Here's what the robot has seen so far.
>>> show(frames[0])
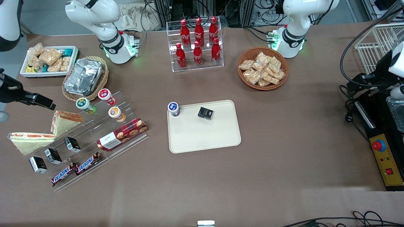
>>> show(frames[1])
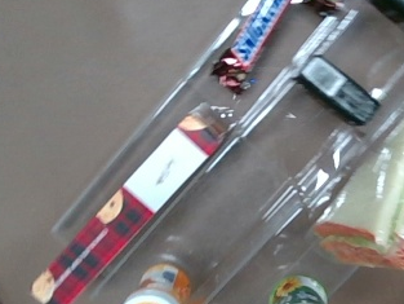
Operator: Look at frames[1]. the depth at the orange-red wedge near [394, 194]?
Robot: around 32.9 centimetres
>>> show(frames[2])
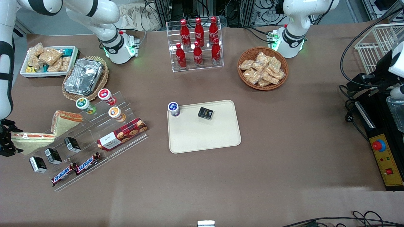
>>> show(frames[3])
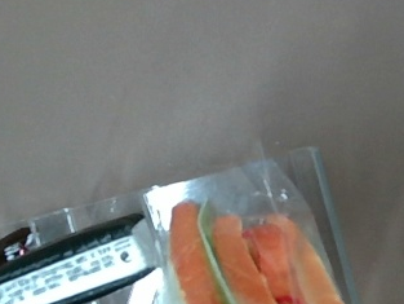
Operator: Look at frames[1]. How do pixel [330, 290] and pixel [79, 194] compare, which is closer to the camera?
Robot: pixel [330, 290]
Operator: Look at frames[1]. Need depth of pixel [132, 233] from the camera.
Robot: around 48.4 centimetres
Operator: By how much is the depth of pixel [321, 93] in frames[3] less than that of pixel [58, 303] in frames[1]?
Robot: 15.0 centimetres
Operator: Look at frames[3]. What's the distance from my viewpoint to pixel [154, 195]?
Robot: around 22.8 centimetres
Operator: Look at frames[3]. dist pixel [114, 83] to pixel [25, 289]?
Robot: around 18.0 centimetres
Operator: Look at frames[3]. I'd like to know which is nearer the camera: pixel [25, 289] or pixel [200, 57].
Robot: pixel [25, 289]
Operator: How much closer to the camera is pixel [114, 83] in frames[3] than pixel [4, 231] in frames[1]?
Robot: 24.6 centimetres
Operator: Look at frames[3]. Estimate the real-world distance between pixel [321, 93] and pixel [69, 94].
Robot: around 18.2 centimetres
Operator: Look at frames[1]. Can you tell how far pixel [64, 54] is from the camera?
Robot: around 58.5 centimetres
